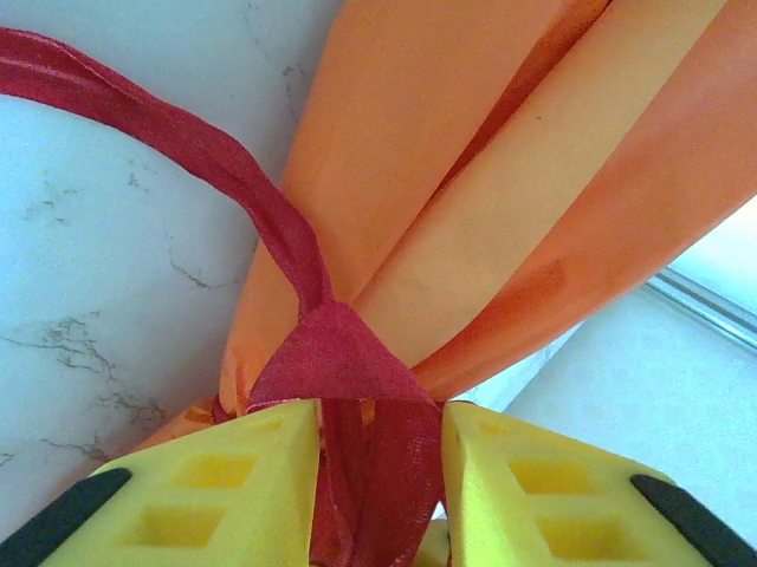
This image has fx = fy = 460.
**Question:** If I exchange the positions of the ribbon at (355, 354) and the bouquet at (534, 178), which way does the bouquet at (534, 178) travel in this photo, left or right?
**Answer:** left

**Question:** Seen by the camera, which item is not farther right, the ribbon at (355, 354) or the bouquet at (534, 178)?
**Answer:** the ribbon

